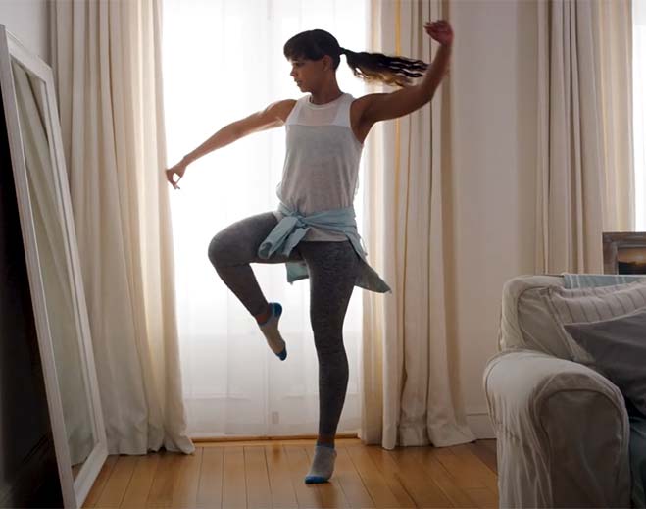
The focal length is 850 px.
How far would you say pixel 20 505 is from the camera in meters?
3.00

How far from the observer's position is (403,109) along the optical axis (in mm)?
2939

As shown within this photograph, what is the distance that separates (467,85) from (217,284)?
155 centimetres

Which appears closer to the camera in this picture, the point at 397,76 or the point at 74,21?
the point at 397,76

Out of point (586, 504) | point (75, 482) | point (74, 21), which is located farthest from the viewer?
point (74, 21)

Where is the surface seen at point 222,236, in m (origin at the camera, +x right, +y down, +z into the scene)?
(-0.35, -0.06, 2.94)

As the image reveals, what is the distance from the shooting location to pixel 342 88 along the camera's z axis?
4.01 m

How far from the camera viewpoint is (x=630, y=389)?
2242 mm

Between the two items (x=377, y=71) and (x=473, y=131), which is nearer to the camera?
(x=377, y=71)

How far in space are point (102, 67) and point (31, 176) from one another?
77cm

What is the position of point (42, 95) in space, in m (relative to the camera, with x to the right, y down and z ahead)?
(-1.14, -0.64, 3.44)

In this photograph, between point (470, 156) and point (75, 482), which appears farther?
point (470, 156)

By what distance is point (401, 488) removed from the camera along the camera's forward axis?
3.27 m

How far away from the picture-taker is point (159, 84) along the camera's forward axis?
12.5 feet

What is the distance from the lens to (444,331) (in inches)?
158

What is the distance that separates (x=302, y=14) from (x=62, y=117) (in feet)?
3.92

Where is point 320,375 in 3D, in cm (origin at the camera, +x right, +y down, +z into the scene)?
(-1, 46, 324)

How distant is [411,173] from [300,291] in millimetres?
764

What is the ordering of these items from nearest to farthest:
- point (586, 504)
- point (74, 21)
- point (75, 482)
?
point (586, 504) < point (75, 482) < point (74, 21)

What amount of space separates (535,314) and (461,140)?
1768mm

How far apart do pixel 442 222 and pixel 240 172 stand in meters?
1.00

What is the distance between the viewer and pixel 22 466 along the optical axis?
10.1 feet

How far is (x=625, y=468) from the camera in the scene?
6.63ft
